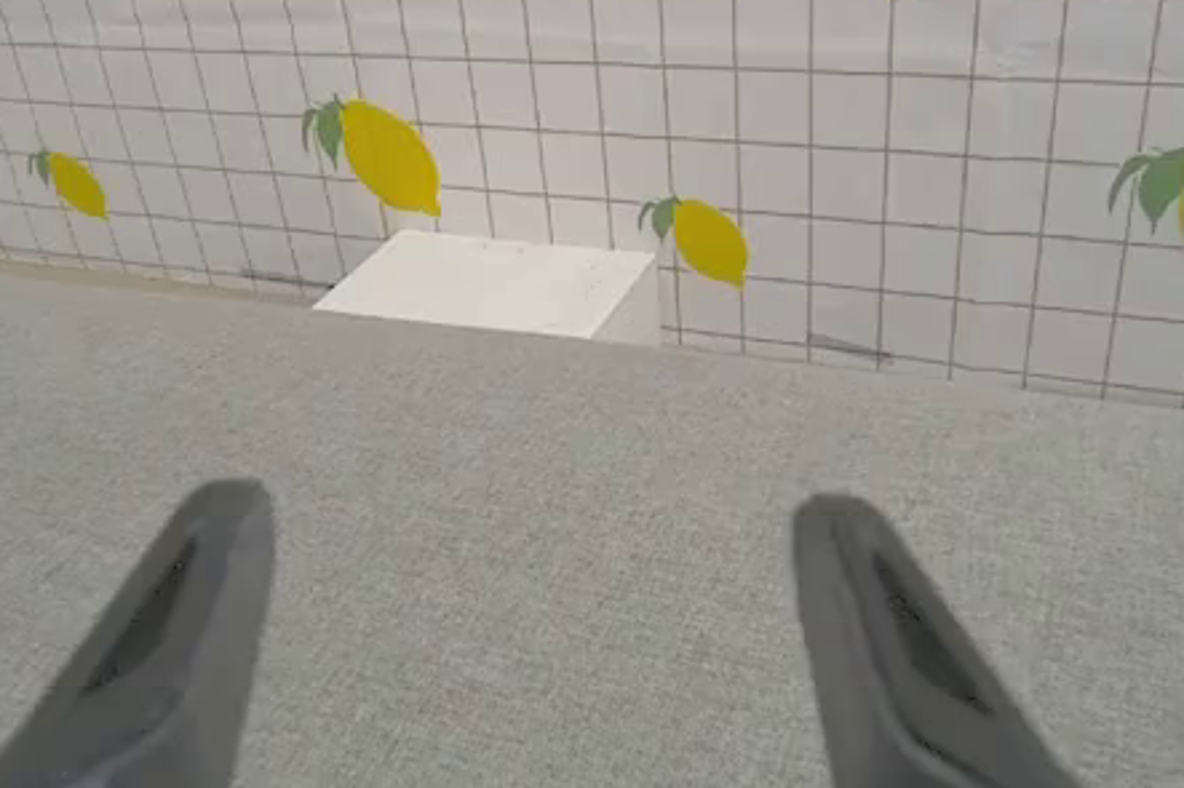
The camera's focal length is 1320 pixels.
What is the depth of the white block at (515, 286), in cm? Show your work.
True size ~ 23.0 cm
Opposite edges: (355, 270), (655, 300)
Size in pixels = sqrt((655 - 355)**2 + (300 - 270)**2) = 301 px
Distance from the camera = focal length * true size / size in pixels = 1320 * 23.0 / 301 = 100.9 cm
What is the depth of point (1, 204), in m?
1.255
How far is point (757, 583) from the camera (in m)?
0.308
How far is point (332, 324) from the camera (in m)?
0.462
